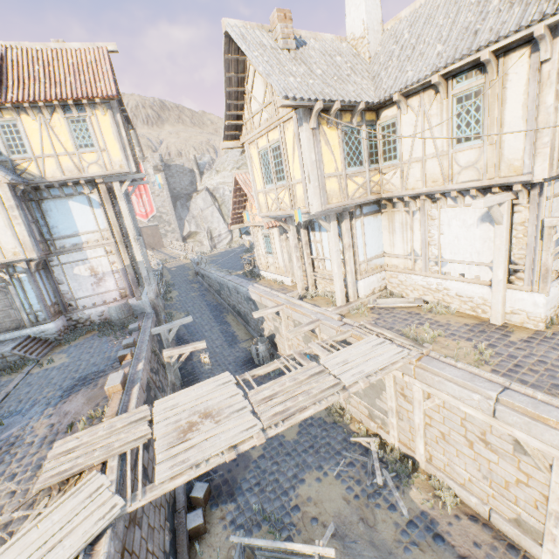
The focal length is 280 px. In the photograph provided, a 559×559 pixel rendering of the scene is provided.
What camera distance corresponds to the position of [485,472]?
6312 millimetres

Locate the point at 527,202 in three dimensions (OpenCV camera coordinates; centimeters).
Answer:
(640, -199, 720)

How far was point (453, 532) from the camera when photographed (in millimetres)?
6379

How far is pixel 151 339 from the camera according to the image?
12070mm

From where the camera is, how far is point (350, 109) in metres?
8.88

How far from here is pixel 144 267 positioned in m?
14.4

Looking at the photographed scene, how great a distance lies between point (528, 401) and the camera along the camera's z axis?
532 centimetres

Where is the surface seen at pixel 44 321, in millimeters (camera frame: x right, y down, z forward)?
(-10692, 1924, 12695)

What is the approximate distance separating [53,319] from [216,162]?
4625 centimetres

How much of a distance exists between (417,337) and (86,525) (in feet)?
26.9

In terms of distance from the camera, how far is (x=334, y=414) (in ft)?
33.3

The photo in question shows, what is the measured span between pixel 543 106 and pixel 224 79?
29.4 feet

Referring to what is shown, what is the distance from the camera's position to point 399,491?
7.41m

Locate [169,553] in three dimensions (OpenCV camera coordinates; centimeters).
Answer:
(-247, 612, 625)

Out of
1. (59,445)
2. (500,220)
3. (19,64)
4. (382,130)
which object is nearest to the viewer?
(59,445)

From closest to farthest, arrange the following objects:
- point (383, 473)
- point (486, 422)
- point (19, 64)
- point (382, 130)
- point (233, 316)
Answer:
point (486, 422)
point (383, 473)
point (382, 130)
point (19, 64)
point (233, 316)

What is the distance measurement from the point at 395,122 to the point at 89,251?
14.2 meters

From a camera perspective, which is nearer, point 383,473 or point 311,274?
point 383,473

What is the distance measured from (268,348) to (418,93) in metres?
11.7

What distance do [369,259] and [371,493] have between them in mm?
7600

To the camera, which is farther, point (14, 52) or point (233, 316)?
point (233, 316)

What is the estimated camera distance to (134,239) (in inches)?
551
